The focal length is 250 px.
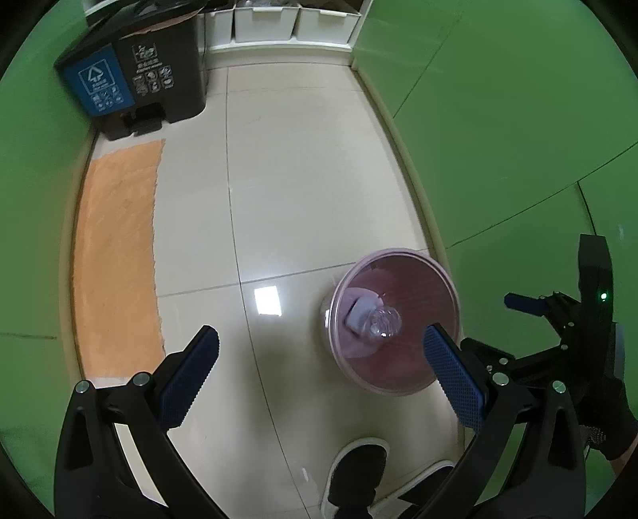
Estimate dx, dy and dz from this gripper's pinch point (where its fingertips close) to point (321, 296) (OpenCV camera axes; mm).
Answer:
(6, 42, 376)

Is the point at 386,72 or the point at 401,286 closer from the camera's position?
the point at 401,286

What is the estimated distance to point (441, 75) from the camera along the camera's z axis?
0.37 m

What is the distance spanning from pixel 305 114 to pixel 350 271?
540 millimetres

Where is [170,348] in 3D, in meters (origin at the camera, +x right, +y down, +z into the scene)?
(-0.305, 0.184, 0.415)

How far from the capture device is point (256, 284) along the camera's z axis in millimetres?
486

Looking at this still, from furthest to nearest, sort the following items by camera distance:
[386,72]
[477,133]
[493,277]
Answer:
[386,72]
[493,277]
[477,133]

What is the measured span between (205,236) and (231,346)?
236 mm

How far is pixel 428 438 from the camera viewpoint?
1.515 ft

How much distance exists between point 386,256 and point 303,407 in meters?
0.35

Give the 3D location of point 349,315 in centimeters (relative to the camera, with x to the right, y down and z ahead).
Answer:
(5.9, 10.7, 45.4)

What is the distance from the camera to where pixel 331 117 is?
0.64 meters

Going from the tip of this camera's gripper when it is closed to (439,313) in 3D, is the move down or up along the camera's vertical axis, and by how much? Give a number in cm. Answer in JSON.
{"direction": "down", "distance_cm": 5.6}

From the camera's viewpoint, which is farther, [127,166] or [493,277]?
[127,166]

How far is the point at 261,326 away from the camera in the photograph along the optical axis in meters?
0.47

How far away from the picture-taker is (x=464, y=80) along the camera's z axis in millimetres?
322

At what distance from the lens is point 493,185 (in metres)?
0.35

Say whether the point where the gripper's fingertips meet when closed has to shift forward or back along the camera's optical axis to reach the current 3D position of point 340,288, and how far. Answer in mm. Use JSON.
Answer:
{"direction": "forward", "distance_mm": 175}

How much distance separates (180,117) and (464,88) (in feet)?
2.37

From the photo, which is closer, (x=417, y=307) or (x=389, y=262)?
(x=389, y=262)

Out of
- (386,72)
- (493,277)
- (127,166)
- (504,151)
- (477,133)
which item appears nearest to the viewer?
(504,151)

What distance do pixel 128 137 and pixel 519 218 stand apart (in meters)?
0.98

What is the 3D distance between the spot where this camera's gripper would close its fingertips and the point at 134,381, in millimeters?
96

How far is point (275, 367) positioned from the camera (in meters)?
0.45

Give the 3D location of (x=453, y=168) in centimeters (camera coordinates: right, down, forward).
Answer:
(28.7, -19.3, 44.2)

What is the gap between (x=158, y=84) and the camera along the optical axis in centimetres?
39.2

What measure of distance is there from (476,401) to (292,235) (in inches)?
19.30
